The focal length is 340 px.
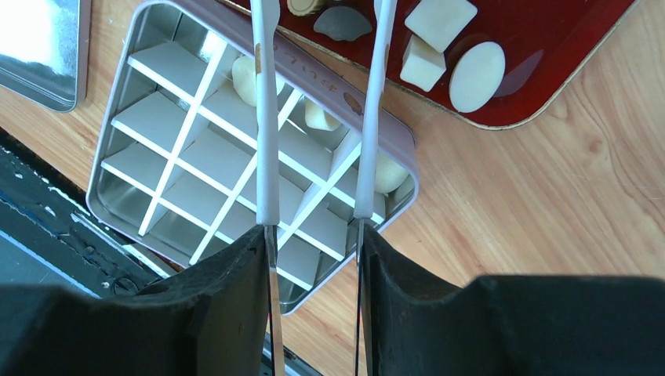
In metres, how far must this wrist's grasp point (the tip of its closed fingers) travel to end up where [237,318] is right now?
0.069

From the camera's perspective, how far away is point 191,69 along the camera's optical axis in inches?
8.31

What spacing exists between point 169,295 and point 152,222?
22.2cm

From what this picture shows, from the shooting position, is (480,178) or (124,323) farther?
(480,178)

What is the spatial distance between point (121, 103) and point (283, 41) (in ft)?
0.357

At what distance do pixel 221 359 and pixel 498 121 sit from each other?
198mm

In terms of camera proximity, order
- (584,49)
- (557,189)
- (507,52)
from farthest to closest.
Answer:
(557,189) > (507,52) > (584,49)

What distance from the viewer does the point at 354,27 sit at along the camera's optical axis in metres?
0.192

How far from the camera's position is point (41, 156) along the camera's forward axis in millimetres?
307

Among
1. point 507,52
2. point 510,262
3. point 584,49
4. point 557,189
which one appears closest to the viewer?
point 584,49

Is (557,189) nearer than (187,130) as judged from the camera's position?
No

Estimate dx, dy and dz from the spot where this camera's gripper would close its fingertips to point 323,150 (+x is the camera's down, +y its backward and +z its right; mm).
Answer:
(-43, -91, 2)

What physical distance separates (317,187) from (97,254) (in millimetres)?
306

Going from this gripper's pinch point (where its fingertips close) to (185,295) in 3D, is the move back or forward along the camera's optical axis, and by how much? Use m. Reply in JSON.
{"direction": "back", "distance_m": 0.082}

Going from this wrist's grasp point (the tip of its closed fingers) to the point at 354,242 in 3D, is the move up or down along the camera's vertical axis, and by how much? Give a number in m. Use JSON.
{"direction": "down", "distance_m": 0.023}

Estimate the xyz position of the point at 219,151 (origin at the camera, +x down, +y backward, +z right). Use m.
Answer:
(-0.025, -0.244, -0.080)

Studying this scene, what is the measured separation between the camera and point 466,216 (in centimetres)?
26.8

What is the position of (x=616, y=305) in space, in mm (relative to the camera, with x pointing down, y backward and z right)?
(12, -32, 28)

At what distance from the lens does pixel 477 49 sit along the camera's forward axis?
18.6 centimetres

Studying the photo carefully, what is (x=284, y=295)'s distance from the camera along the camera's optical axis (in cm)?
29.1

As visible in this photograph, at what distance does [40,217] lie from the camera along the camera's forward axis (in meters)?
0.356

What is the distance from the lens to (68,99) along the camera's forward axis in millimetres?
263

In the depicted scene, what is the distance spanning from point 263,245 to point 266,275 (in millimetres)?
11

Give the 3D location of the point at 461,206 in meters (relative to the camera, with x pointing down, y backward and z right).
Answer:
(0.016, -0.263, 0.104)

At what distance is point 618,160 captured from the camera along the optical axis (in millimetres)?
224

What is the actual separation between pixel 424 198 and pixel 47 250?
0.419m

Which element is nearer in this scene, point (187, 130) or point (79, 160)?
point (187, 130)
